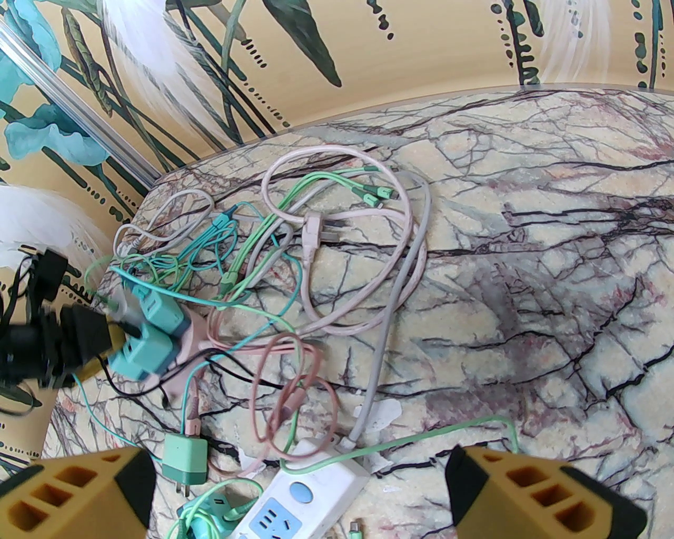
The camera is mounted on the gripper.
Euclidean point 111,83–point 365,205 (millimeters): 561
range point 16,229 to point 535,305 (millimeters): 804
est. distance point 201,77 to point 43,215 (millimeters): 425
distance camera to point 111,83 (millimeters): 532
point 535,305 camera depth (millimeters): 211
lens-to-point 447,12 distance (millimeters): 296
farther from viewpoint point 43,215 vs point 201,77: point 43,215
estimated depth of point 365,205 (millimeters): 349
